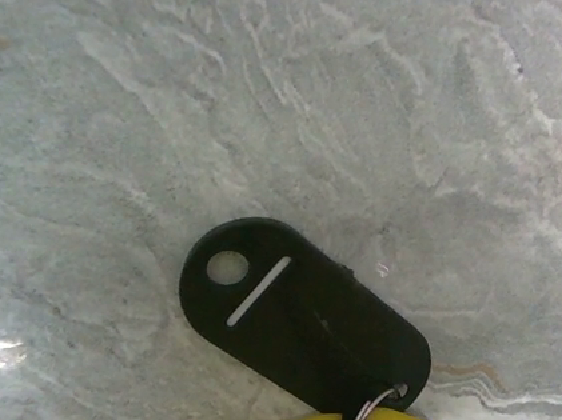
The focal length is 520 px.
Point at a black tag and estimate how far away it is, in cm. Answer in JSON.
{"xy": [295, 316], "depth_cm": 8.5}
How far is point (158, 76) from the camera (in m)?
0.069
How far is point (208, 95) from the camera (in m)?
0.071
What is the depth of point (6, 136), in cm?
6.6
